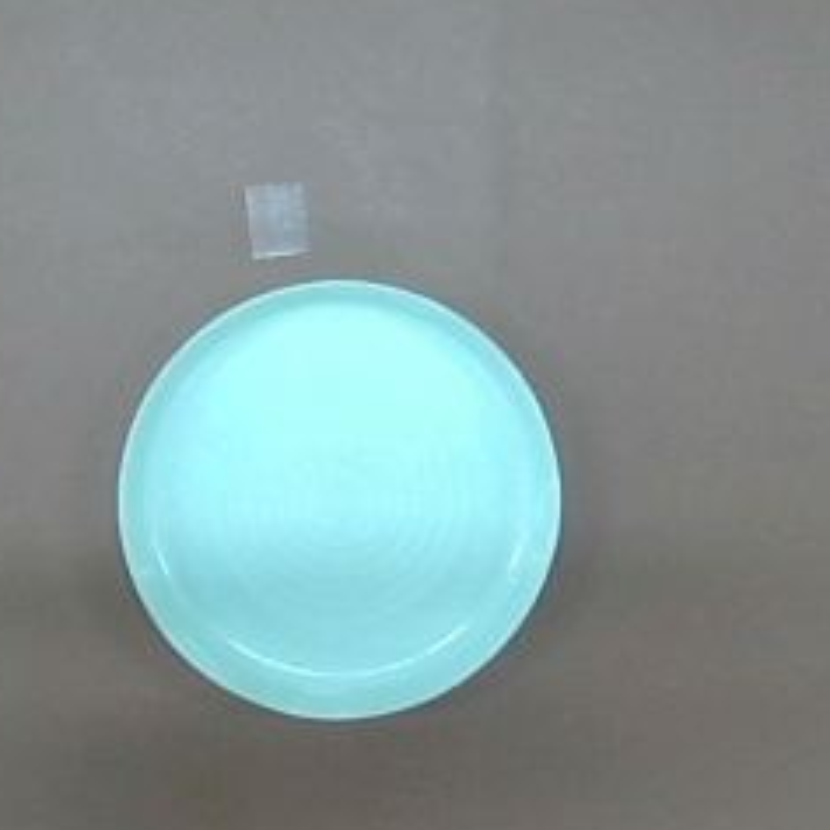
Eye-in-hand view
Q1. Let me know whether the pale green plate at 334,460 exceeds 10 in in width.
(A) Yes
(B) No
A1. B

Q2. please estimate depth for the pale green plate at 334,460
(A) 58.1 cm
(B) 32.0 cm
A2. A

